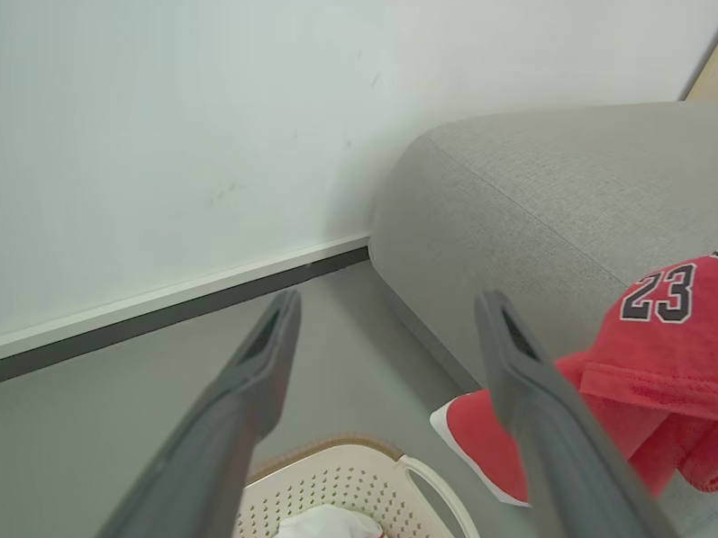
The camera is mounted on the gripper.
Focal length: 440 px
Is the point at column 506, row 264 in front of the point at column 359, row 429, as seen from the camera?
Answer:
Yep
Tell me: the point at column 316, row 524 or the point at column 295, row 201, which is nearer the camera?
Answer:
The point at column 316, row 524
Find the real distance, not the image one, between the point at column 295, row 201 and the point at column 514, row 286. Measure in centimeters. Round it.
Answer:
36 centimetres
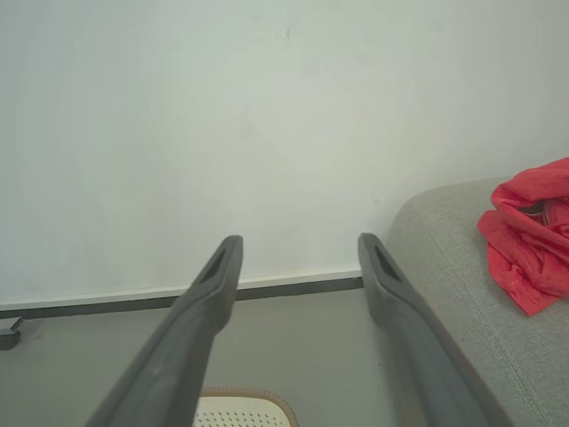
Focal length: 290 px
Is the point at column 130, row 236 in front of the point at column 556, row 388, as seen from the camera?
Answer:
Nope
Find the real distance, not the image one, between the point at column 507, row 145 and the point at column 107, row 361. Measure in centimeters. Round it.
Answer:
103 centimetres
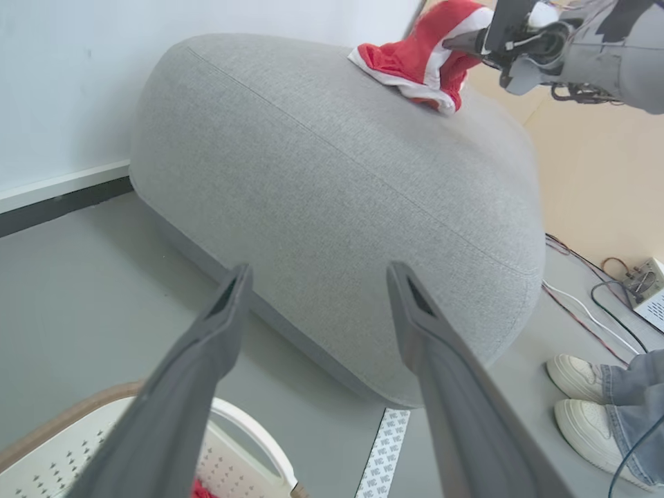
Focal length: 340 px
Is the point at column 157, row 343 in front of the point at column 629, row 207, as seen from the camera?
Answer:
Yep
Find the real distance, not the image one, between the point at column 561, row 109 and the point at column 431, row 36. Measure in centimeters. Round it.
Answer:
116 centimetres
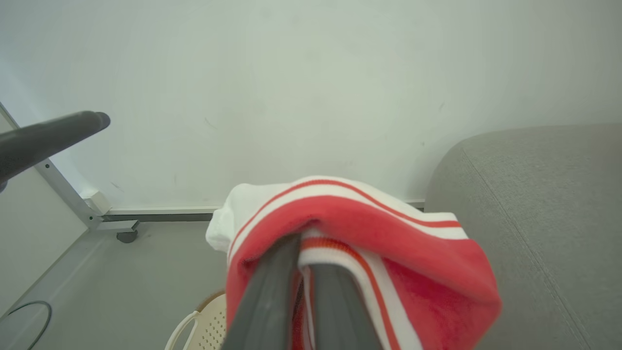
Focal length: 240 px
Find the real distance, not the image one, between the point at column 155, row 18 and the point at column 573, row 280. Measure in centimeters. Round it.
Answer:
83 centimetres
